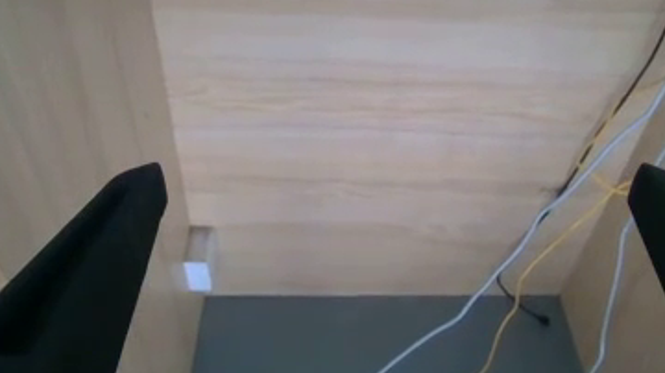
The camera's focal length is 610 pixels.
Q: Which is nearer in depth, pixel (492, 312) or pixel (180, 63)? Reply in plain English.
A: Comparing pixel (492, 312) and pixel (180, 63), the smaller distance from the camera belongs to pixel (180, 63).
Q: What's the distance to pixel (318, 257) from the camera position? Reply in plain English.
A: Judging by eye, pixel (318, 257) is 1128 millimetres from the camera.
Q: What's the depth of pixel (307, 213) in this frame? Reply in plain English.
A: Looking through the camera, pixel (307, 213) is about 1047 millimetres away.
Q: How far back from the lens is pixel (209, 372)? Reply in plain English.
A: From the lens, pixel (209, 372) is about 1100 millimetres away.
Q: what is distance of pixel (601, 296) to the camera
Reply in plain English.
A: From the viewpoint of this photo, pixel (601, 296) is 1072 millimetres away.
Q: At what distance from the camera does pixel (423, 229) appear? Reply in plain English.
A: The range from the camera to pixel (423, 229) is 1091 millimetres.
